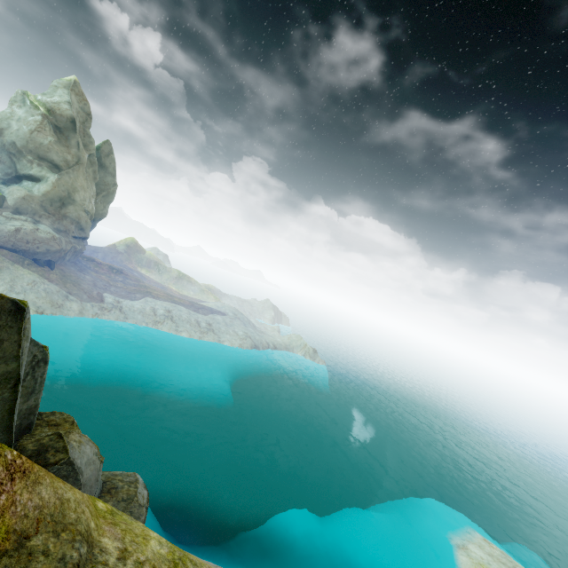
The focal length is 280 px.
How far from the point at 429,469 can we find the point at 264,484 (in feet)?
124

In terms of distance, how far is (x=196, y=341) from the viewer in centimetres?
4684

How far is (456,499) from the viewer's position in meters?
48.5

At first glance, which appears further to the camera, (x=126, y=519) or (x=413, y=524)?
(x=413, y=524)

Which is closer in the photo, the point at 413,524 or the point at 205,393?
the point at 413,524

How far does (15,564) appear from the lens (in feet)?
14.6

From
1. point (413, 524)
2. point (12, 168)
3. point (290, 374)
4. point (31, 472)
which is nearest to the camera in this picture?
point (31, 472)

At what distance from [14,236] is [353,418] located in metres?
69.9

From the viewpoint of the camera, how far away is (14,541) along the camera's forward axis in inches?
185

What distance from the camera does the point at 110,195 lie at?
59469mm

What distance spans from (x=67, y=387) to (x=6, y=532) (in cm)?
3241

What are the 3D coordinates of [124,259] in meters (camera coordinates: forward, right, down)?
(67.62, -37.93, -5.81)

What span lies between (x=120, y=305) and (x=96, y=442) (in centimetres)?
2016

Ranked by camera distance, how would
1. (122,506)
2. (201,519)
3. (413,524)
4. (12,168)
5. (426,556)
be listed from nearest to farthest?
(122,506), (426,556), (413,524), (201,519), (12,168)

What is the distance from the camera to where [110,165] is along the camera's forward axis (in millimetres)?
58562

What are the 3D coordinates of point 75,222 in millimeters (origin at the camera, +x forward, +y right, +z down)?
(45344, -33228, -9848)

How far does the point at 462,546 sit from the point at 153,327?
43.4 metres

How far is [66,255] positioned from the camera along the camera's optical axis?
42.4 metres

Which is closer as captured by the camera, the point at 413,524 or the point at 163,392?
the point at 413,524

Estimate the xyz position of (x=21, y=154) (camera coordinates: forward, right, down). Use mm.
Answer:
(42188, -38958, -19182)

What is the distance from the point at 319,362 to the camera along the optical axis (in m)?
62.9

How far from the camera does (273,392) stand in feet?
187

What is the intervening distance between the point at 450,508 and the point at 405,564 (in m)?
11.7
